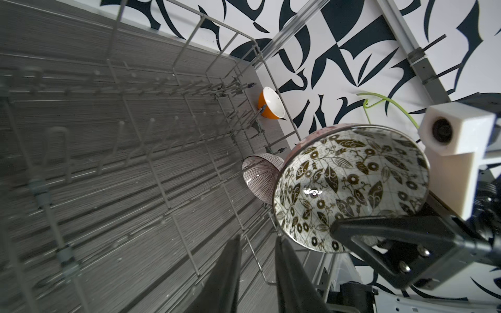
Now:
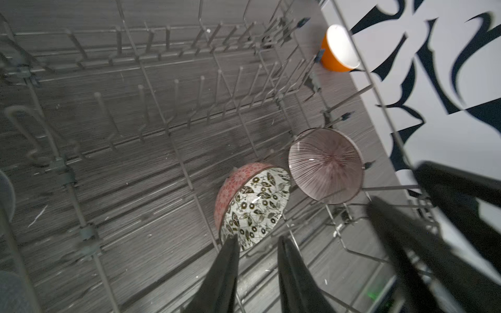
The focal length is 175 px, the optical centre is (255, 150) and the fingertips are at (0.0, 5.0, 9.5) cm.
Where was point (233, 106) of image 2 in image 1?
[204, 137]
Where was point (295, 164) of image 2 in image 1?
[251, 179]
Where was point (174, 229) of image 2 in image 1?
[145, 251]
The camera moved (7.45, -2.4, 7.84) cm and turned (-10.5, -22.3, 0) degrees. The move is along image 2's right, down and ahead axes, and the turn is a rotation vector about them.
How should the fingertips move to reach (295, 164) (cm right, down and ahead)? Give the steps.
Match in image 1: (251, 179)
Lens distortion: small
Without the rotation = (251, 179) rotated by (10.5, 22.3, 0) degrees = (322, 147)
Disparity in x = 322 - 295 = 27 px
Pixels from centre = 322 - 255 = 67 px
Depth = (focal length * move right - pixels from centre * move ahead) / disparity = (175 * 7.45 - 67 * 7.84) / 27 = (1303.75 - 525.28) / 27 = 778.47 / 27 = 28.8 cm
Right of the camera ~ 6.5 cm
Down from the camera ~ 2.1 cm
From the fingertips = (right, down, depth) - fingertips = (6.5, 2.1, 28.8) - (0.0, 5.0, 9.5) = (6.5, -2.9, 19.3) cm
Between the fingers? no
